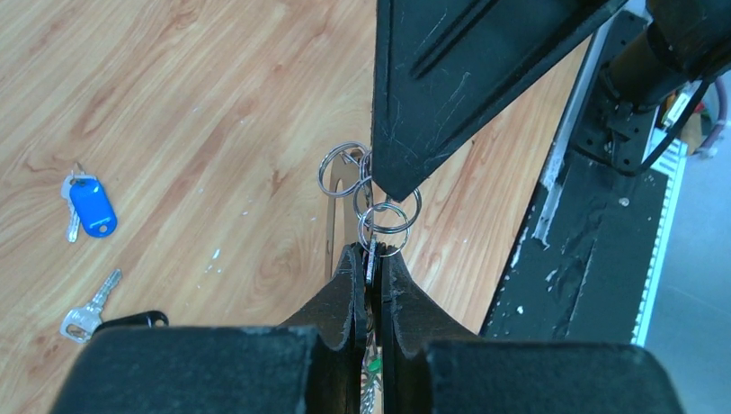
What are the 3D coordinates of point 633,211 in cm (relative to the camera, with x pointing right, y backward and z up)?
(25.0, -35.1, -0.5)

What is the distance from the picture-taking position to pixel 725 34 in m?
0.274

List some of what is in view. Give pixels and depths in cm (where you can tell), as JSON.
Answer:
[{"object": "keyring", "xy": [386, 212]}, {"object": "blue-tagged key", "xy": [91, 208], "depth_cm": 29.6}, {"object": "bare silver key", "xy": [90, 307], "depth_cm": 27.8}]

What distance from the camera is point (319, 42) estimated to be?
0.373 m

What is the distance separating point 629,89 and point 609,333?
0.232 m

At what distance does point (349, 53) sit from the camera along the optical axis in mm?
373

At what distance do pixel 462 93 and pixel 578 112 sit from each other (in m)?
0.340

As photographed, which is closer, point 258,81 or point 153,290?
point 153,290

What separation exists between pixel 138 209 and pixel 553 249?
1.127 ft

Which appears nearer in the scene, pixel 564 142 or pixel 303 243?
pixel 303 243

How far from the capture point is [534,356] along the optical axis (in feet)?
0.109

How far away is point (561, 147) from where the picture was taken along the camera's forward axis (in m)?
0.369

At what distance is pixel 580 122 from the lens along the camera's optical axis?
0.373 metres

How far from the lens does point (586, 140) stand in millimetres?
368

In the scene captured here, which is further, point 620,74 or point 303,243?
point 620,74

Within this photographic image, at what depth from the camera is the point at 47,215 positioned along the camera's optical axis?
11.65 inches

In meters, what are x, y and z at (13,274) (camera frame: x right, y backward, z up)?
(-0.250, -0.281, -0.048)

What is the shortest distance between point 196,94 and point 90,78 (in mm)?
88
